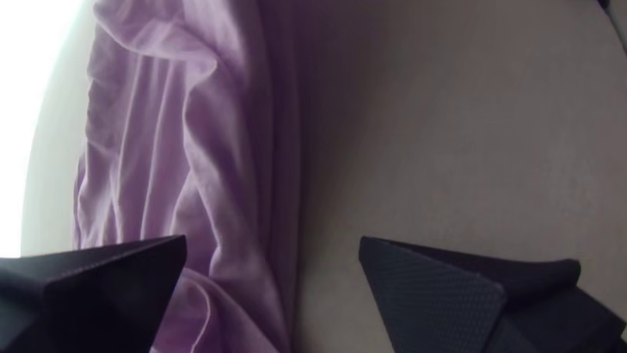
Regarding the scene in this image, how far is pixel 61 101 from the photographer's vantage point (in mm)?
307

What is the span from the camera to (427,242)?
0.13 meters

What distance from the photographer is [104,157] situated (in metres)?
0.20

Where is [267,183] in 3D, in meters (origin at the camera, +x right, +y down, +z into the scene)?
(-0.022, 0.003, 0.139)

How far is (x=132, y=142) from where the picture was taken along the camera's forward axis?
0.18 m

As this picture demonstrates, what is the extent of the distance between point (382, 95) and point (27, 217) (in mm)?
518

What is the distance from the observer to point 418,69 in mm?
144

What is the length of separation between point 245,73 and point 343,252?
0.10 m

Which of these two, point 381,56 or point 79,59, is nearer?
point 381,56

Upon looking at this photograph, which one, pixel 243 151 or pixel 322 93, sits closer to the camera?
pixel 243 151

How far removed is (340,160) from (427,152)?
0.04 meters

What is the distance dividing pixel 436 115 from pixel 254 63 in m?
0.09

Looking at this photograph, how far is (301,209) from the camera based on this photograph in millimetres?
151

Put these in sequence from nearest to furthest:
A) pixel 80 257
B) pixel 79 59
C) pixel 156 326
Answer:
pixel 80 257 < pixel 156 326 < pixel 79 59

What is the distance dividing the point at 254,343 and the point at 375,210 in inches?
3.42

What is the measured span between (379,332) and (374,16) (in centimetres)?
17.2

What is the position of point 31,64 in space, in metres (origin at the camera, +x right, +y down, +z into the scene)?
(-0.639, -0.262, 0.411)

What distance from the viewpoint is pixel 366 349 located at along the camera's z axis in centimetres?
12.7

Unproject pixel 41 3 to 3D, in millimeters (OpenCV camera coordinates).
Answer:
(-656, -439, 401)

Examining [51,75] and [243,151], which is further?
[51,75]

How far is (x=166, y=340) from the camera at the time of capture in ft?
0.43

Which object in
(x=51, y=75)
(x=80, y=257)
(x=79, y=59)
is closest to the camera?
(x=80, y=257)

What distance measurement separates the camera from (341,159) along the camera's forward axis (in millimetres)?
151
